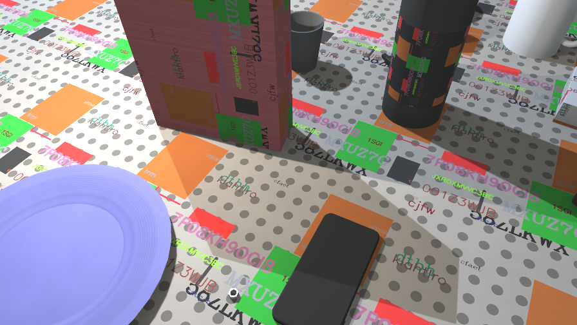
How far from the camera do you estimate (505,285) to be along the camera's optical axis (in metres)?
0.444

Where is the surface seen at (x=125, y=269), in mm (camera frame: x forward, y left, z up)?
(457, 179, -118)

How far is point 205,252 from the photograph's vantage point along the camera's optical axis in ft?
1.569

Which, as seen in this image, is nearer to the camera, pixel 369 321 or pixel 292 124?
pixel 369 321

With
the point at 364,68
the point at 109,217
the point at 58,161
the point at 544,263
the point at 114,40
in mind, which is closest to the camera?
the point at 544,263

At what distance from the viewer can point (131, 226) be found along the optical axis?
1.626 ft

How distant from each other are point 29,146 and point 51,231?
172 mm

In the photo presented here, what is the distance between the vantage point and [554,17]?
65.9 centimetres

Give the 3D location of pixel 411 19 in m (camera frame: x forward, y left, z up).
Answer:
(0.500, -0.147, 0.171)

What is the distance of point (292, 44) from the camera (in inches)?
26.01

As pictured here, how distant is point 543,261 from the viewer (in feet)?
1.514

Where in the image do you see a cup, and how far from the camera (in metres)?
(305,40), 0.649 metres

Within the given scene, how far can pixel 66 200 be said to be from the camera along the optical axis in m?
0.525

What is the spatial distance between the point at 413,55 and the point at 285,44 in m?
0.165

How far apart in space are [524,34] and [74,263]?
0.753 meters

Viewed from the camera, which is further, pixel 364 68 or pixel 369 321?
pixel 364 68

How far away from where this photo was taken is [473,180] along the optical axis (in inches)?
21.27

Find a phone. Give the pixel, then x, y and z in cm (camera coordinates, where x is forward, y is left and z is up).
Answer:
(327, 274), at (44.8, -4.2, -12.0)

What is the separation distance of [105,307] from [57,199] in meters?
0.176
